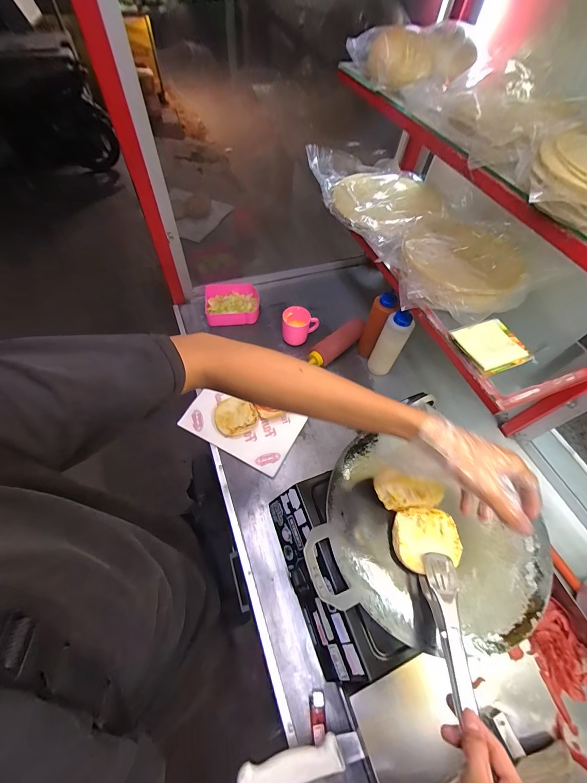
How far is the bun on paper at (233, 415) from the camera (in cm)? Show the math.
Edges: (213, 417), (258, 417)
Physical size ≈ 10.3 cm
Size in pixels = 258 − 213 = 45 px
Focal length ≈ 300 px
Depth = focal length × physical size ÷ size in pixels = 300 × 10.3 ÷ 45 = 68.7 cm
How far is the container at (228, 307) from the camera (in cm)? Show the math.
Edges: (204, 304), (259, 304)
Physical size ≈ 15.9 cm
Size in pixels = 259 − 204 = 55 px
Depth = focal length × physical size ÷ size in pixels = 300 × 15.9 ÷ 55 = 86.7 cm
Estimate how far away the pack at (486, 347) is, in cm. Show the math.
Edges: (449, 333), (533, 357)
Physical size ≈ 14.3 cm
Size in pixels = √((533 − 449)² + (357 − 333)²) = 87 px
Depth = focal length × physical size ÷ size in pixels = 300 × 14.3 ÷ 87 = 49.3 cm
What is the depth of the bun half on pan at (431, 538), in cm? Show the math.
Edges: (392, 544), (462, 544)
Physical size ≈ 10.4 cm
Size in pixels = 462 − 392 = 70 px
Depth = focal length × physical size ÷ size in pixels = 300 × 10.4 ÷ 70 = 44.6 cm
